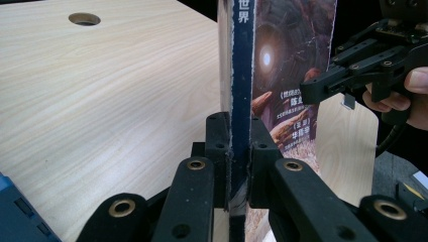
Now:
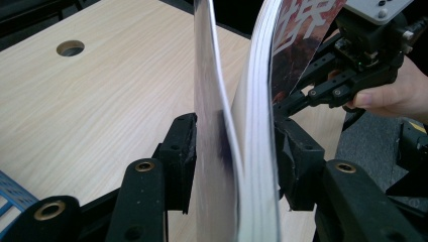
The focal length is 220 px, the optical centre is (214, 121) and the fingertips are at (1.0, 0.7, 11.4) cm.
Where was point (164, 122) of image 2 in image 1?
[177, 107]
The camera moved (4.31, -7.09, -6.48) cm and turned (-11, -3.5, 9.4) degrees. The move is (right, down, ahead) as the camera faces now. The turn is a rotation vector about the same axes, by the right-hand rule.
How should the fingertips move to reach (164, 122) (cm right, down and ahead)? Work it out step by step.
Same point in image 1: (177, 107)
Lens distortion: small
Without the rotation = (177, 107) rotated by (11, 3.5, -9.4) degrees = (184, 69)
Parallax in y = 69 - 122 = -53 px
Pixels from centre = 69 - 121 = -52 px
Depth = (focal length × move down - pixels from centre × move ahead) / parallax = (220 × (-7.09) - (-52) × (-6.48)) / (-53) = (-1559.8 - 336.96) / (-53) = -1896.76 / (-53) = 35.8 cm
Right of the camera = (x - centre x) × depth / focal length = (164 - 214) × 35.8 / 220 = -8.1 cm
Down from the camera = (y - centre y) × depth / focal length = (122 - 121) × 35.8 / 220 = 0.2 cm
Offset = (right, down, depth) - fingertips = (-8.1, 0.2, 35.8) - (1.0, 0.7, 11.4) = (-9.1, -0.5, 24.4) cm
Between the fingers? no
